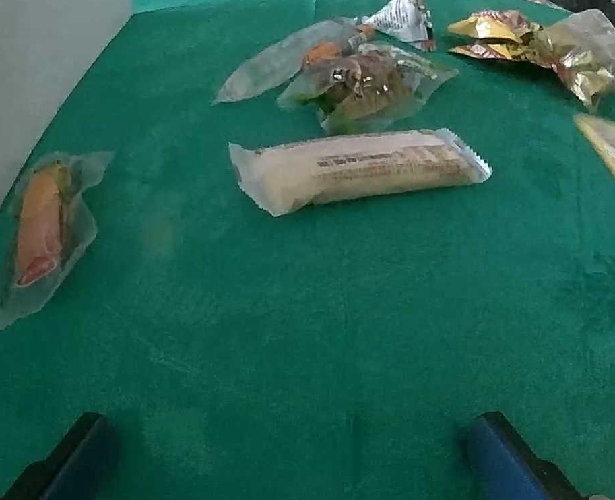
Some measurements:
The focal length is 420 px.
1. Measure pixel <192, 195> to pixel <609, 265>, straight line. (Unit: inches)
7.5 inches.
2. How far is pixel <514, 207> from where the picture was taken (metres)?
0.175 metres.
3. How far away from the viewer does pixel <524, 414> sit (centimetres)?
11.2 centimetres.
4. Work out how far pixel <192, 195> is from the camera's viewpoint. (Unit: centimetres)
17.1 centimetres.
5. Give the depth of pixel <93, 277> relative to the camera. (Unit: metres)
0.141 metres.
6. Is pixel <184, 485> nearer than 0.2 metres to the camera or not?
Yes.
